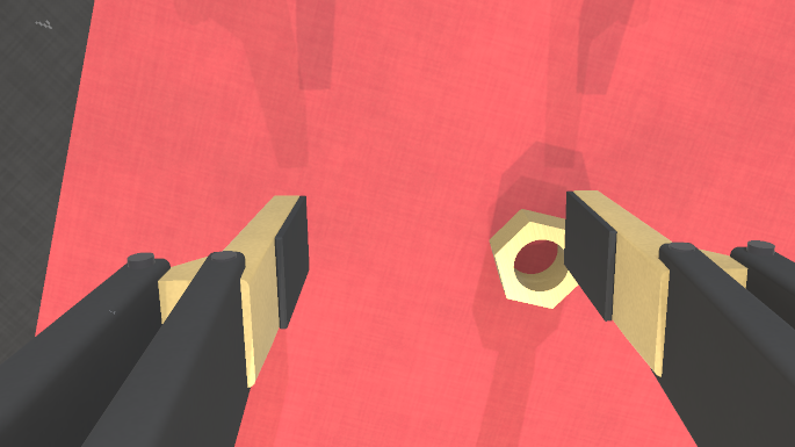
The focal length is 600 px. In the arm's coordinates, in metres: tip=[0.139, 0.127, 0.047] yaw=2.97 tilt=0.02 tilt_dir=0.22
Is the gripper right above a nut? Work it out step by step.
Nut: pixel (541, 282)
Going straight down, the gripper lands at: (433, 202)
Gap right in the picture ~ 0.035 m
Gap up in the picture ~ -0.024 m
Picture right, in the arm's axes = (cos(yaw), sin(yaw)) = (cos(2.97), sin(2.97)) = (-0.985, 0.171)
Picture up, in the arm's axes = (-sin(yaw), cos(yaw)) = (-0.171, -0.985)
Move = gap right * picture right + gap up * picture up = 0.035 * (-0.985, 0.171) + (-0.024) * (-0.171, -0.985) = (-0.030, 0.030) m
Goal = tip + move = (0.139, 0.127) + (-0.030, 0.030) = (0.109, 0.157) m
Distance to move = sqrt((-0.030)**2 + 0.030**2) = 0.042 m
Lined up (within 0.02 m)? 0.042 >= 0.02, so no
